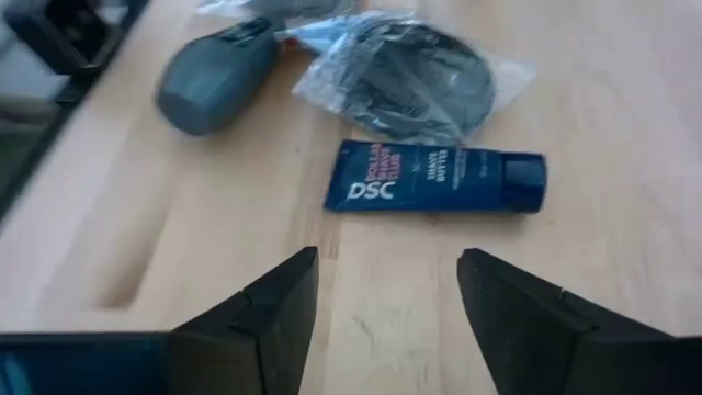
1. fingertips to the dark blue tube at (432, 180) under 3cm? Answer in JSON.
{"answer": false}
